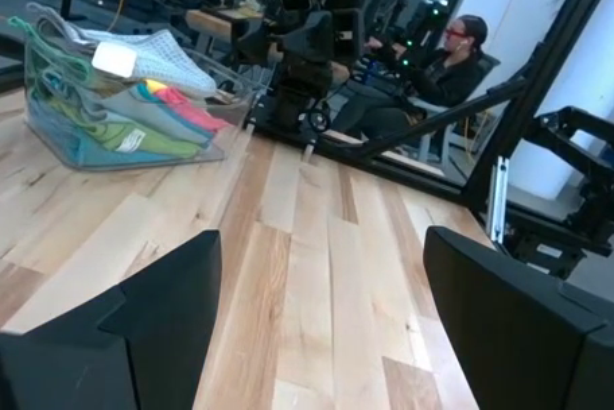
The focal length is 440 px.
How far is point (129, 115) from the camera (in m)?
0.455
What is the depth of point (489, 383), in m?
0.079
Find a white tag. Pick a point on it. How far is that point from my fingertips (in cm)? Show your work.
Where the fingertips would meet: at (321, 248), depth ≈ 11.0 cm
White tag: at (113, 60), depth ≈ 41.0 cm
Ahead = object depth − fingertip depth = 41.0 − 11.0 = 30.0 cm
Right of the fingertips ≈ -16.8 cm
Down from the fingertips ≈ -12.5 cm
Distance = √(ahead² + right² + down²) = √(30.0² + (-16.8)² + (-12.5)²) = 36.6 cm
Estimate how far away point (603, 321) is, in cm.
6.0
